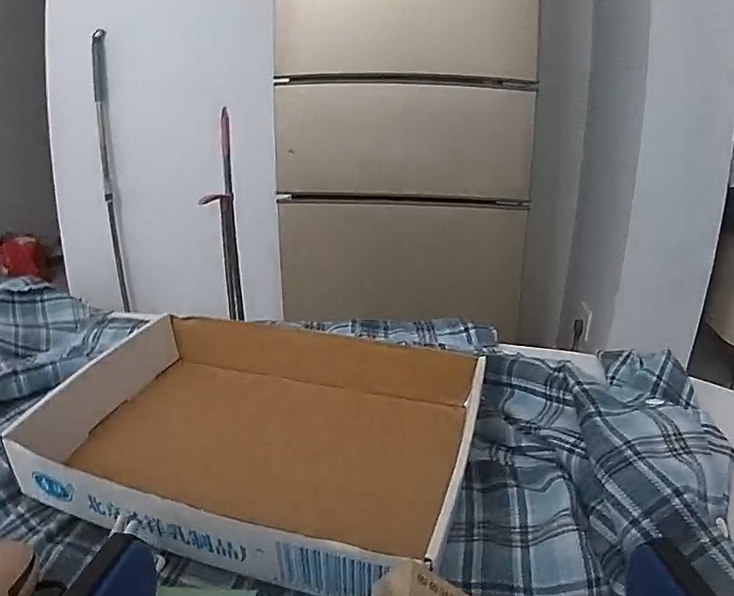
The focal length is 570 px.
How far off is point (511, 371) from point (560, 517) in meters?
0.13

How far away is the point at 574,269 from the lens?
5.272ft

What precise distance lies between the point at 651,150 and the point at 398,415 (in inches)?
41.36

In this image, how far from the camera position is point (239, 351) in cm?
40.4

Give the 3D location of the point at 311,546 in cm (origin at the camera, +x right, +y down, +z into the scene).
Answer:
(-2.3, 9.8, 20.9)

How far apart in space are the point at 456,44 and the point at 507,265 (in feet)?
1.53

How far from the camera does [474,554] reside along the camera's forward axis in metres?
0.25

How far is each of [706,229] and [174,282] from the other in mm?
1571

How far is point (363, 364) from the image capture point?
38.1 centimetres

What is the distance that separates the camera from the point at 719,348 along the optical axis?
1.66m

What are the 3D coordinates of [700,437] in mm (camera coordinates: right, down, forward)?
(194, 76, 282)

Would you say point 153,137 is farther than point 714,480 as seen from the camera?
Yes

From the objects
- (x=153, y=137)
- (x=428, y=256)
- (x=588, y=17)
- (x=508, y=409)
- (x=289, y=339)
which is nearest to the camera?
(x=508, y=409)

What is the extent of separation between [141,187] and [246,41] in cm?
56.7

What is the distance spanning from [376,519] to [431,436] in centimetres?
8.3

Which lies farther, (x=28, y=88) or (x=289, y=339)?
(x=28, y=88)

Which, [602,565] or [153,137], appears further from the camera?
[153,137]

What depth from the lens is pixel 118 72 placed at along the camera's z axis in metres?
1.57

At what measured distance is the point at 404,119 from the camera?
1086 mm

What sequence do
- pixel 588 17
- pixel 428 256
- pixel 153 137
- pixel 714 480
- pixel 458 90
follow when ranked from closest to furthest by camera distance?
pixel 714 480 → pixel 458 90 → pixel 428 256 → pixel 588 17 → pixel 153 137

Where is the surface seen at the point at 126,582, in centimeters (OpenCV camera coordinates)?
(-4.4, 5.0, 8.6)

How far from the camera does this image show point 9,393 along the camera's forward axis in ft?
1.20

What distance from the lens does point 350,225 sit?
117.3cm
